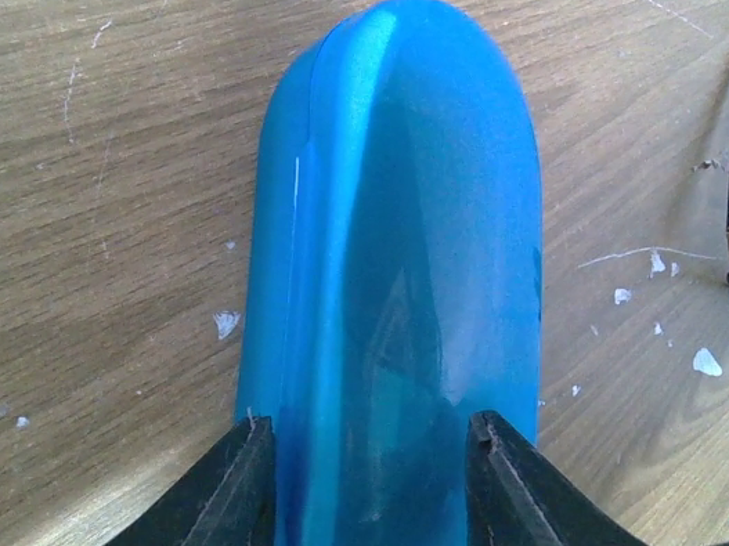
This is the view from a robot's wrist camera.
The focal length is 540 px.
Between pixel (x=150, y=90) and pixel (x=696, y=376), the one lying at greater depth is pixel (x=696, y=376).
From the viewpoint of this photo, pixel (x=257, y=418) is 9 cm away.
Seen from the camera, pixel (x=137, y=185) lies at a depth of 11 cm.
Relative to the camera, pixel (x=291, y=505) sits at a depth of 9 cm.
The real-world distance between pixel (x=306, y=404) and pixel (x=137, y=185) is approximately 6 cm.
